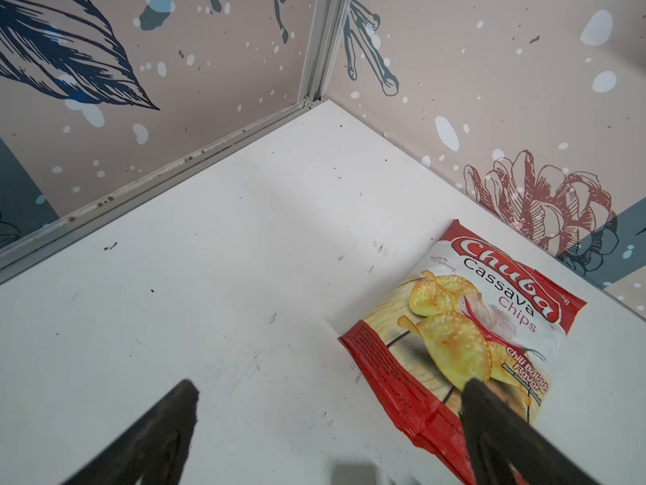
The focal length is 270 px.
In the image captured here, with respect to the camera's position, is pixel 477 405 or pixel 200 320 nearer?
pixel 477 405

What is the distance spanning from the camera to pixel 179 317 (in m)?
0.251

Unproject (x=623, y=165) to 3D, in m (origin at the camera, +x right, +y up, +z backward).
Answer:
(0.428, 0.103, -0.378)

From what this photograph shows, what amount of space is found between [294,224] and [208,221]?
9.9cm

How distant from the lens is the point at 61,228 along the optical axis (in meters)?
0.315

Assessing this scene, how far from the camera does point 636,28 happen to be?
30.8cm

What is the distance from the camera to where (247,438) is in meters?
0.219

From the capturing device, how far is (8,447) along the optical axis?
0.184 m

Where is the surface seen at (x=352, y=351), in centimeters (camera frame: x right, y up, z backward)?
(2.7, -9.2, -25.0)

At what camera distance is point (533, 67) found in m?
0.373

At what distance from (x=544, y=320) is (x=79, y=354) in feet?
1.449

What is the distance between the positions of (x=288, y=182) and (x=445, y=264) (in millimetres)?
224

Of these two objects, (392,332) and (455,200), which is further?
(455,200)

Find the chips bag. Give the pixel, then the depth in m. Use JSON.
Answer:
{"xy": [474, 332], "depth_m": 0.265}

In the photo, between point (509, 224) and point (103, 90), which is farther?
point (509, 224)

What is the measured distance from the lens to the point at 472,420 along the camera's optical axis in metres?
0.088

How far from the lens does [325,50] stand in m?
0.498

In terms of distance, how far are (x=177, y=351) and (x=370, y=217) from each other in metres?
0.269
